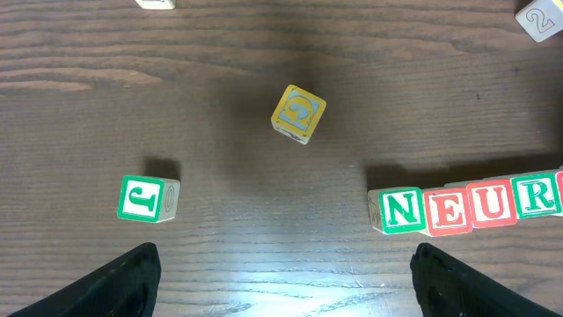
In your own frame, how far and which ways do you need to move to touch the yellow-faced cube @ <300, 109> (mm)? Just the number. Use signs: + is right and down and forward.

[12, -15, 123]

Along the gripper's forward direction, how far do the fingertips have left to the pale-sided cube @ <149, 193> (mm)? Just the number.

96

Give the along-axis distance from the fingertip plane to the green cube @ <534, 187>. Report lengths in mm. Just the number.

93

right shift needed to reach the green cube @ <534, 187>?

Yes.

